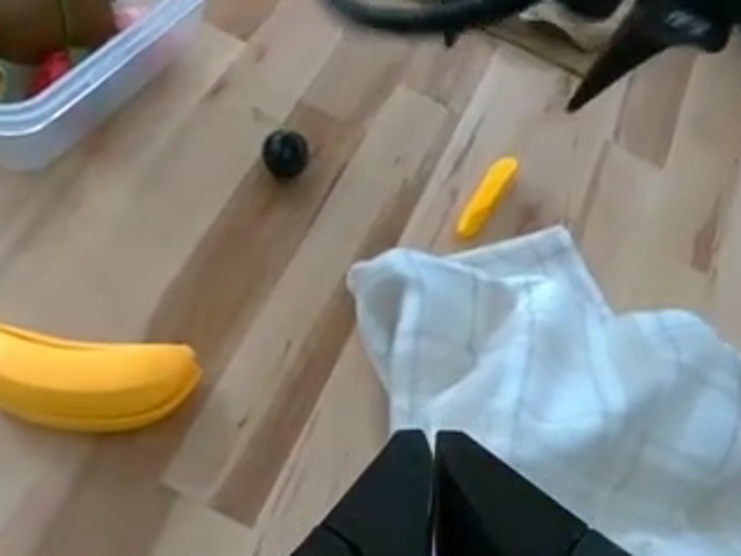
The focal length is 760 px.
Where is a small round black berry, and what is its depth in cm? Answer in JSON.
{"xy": [284, 153], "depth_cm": 39.2}
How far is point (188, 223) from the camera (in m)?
0.379
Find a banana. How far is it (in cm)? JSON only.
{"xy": [75, 386], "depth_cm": 30.0}
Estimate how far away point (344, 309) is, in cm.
38.2
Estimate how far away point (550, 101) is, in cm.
48.9
